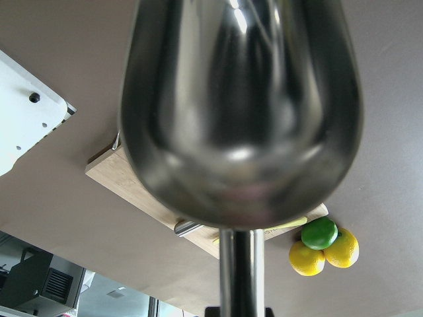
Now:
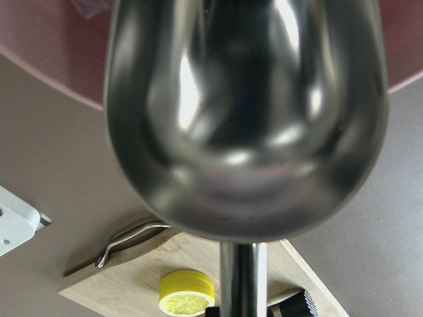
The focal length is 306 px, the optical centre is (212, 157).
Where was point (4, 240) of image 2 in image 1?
[43, 123]
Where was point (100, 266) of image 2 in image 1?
[114, 148]
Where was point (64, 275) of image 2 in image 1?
[89, 161]
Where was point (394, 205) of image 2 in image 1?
hidden
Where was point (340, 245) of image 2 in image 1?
hidden
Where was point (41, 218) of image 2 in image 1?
[68, 108]
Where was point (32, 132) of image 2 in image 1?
[56, 30]
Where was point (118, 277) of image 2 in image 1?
hidden
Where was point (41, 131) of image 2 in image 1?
[62, 30]
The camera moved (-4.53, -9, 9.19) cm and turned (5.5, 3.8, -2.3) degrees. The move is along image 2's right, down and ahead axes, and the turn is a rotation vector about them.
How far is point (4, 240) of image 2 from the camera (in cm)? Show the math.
Same point in image 1: (43, 123)
Lens distortion: small
With the camera's turn undone = (43, 123) rotated by (-5.5, -3.8, 2.3) degrees = (18, 144)
Disparity in y = 144 − 240 = -96 px
Pixels from centre = 144 − 157 = -13 px
Depth = (focal length × move down − pixels from centre × move ahead) / disparity = (306 × (-9) − (-13) × 9.19) / (-96) = (-2754 − (-119.47)) / (-96) = -2634.53 / (-96) = 27.4 cm
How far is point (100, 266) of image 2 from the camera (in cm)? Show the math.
Same point in image 1: (114, 148)
Lens distortion: small
With the camera's turn undone = (114, 148) rotated by (-5.5, -3.8, 2.3) degrees = (91, 173)
Disparity in y = 173 − 266 = -93 px
Pixels from centre = 173 − 157 = 16 px
Depth = (focal length × move down − pixels from centre × move ahead) / disparity = (306 × (-9) − 16 × 9.19) / (-93) = (-2754 − 147.04) / (-93) = -2901.04 / (-93) = 31.2 cm
